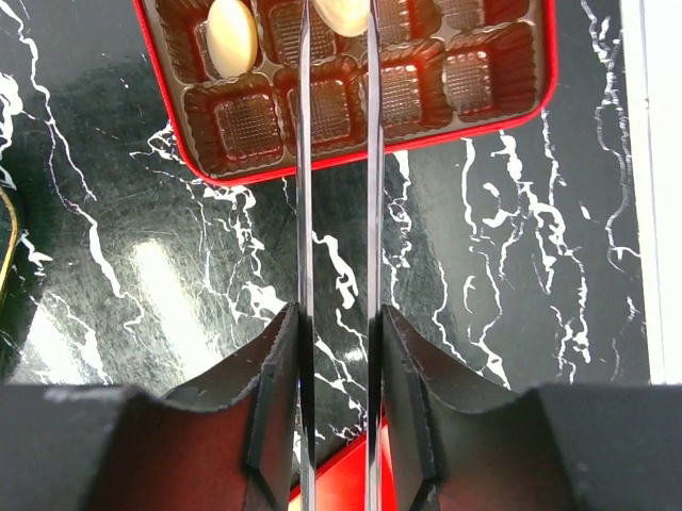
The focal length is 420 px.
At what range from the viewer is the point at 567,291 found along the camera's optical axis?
29.7 centimetres

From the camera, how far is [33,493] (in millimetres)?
29

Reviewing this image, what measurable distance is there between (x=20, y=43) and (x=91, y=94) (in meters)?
0.041

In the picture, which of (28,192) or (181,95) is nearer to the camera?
(181,95)

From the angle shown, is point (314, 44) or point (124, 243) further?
point (124, 243)

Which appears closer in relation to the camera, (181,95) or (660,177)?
(181,95)

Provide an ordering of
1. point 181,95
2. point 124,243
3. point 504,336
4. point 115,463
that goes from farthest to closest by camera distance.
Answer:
point 504,336 > point 124,243 > point 181,95 > point 115,463

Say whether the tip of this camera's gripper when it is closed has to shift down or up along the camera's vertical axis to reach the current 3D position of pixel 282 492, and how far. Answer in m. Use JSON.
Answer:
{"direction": "down", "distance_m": 0.035}

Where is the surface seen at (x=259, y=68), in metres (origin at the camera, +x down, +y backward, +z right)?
(-0.089, -0.193, -0.040)

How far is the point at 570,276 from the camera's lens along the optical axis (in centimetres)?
29.4

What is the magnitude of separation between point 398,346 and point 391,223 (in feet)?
0.578

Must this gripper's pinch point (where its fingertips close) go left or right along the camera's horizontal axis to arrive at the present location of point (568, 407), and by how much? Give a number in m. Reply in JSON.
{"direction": "right", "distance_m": 0.019}

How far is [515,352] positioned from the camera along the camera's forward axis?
30.8cm

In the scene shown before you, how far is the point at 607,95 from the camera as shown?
0.260m

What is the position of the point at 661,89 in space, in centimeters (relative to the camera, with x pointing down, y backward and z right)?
(-10.8, -26.2, 20.0)

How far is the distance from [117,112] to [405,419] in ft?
0.795

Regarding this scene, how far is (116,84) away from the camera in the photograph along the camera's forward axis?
0.771ft

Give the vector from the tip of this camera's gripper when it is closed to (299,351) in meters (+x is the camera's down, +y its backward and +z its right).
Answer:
(0.009, 0.021, -0.012)

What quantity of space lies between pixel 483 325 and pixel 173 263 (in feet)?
0.710

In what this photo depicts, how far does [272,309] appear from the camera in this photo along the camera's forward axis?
11.09 inches

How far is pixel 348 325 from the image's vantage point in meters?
0.290

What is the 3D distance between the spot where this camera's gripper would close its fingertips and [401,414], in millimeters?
62

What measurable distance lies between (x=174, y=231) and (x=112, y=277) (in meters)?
0.051

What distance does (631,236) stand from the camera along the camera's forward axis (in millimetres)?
289

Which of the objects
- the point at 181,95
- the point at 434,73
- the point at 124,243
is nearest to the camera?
the point at 181,95

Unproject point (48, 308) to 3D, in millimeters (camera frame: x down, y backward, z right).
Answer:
(31, -269, -193)

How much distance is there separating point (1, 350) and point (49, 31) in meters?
0.203
